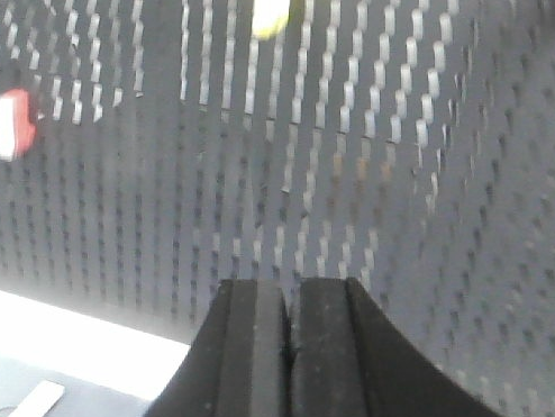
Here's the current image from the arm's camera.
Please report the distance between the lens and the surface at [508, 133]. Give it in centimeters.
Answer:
Depth: 32.6 centimeters.
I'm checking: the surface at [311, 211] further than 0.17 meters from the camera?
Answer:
Yes.
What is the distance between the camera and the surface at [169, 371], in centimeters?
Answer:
46.1 centimeters or so.
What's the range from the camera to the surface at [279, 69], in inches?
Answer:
Approximately 13.8 inches.
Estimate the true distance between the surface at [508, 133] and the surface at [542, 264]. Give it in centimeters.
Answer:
approx 9.1 centimeters
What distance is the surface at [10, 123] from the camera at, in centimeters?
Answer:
Depth: 40.5 centimeters.
